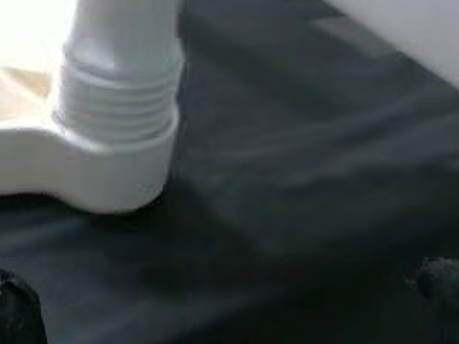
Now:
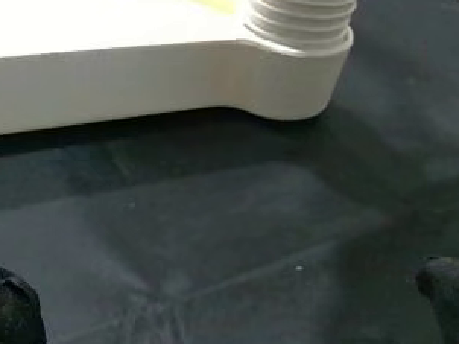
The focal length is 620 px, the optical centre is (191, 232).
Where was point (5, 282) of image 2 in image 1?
on the gripper
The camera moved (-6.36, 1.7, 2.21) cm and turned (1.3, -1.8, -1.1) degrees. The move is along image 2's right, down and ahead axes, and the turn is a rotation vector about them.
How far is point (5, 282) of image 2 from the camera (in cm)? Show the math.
Match in image 1: it moves with the camera, so can't triangulate
Depth by eye ≈ 9.3 cm
